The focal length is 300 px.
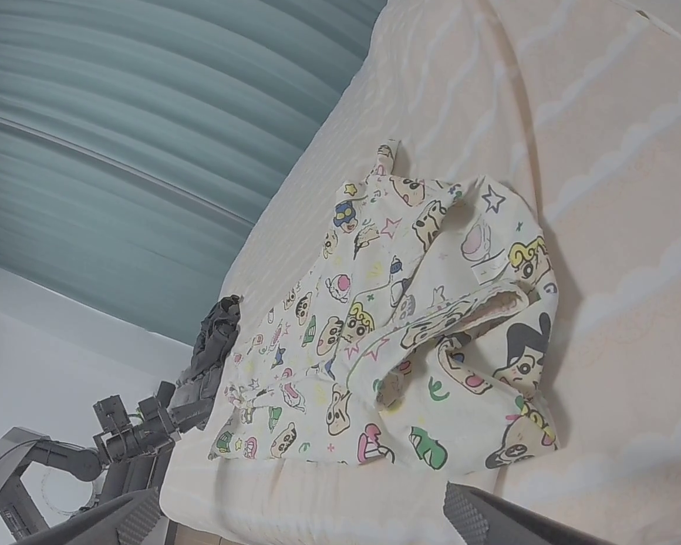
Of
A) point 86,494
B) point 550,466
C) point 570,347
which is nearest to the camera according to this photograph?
point 550,466

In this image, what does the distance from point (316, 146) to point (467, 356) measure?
1141 mm

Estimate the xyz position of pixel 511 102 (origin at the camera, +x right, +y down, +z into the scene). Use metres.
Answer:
(0.146, -0.148, 0.237)

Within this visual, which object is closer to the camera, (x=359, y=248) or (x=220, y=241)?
(x=359, y=248)

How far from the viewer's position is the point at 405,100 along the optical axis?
1.446ft

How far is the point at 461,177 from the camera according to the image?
30.0 centimetres

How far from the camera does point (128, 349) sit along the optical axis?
7.801 ft

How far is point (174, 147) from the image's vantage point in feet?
5.282

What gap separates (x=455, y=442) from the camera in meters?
0.146

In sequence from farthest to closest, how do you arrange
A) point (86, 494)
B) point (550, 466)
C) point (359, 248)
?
point (86, 494) > point (359, 248) > point (550, 466)

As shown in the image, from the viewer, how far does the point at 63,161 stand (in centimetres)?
148.9

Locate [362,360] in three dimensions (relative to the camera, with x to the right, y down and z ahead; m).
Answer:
(0.017, 0.063, 0.216)

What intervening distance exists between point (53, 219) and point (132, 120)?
42.82 inches

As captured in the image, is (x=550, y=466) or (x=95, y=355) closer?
(x=550, y=466)

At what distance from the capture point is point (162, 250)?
6.609 ft

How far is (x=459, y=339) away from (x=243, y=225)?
6.371 feet

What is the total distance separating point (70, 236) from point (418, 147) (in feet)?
8.550

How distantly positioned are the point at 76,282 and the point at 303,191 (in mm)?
2512

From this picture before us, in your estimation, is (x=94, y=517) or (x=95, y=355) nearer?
(x=94, y=517)

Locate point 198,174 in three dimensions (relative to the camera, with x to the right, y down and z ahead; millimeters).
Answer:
(-834, -628, 1733)

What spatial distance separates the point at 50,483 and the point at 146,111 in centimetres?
288.8

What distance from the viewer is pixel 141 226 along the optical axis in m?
1.883

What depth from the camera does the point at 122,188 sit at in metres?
1.690
